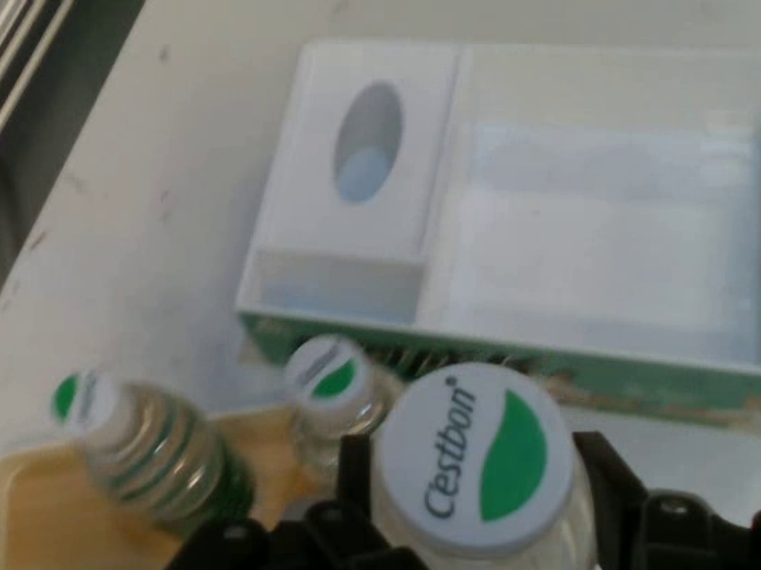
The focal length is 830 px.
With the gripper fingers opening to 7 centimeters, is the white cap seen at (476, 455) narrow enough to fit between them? Yes.
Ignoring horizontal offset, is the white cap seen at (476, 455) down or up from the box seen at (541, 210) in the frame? Down.
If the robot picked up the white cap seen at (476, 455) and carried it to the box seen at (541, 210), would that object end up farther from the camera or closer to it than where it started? Farther.
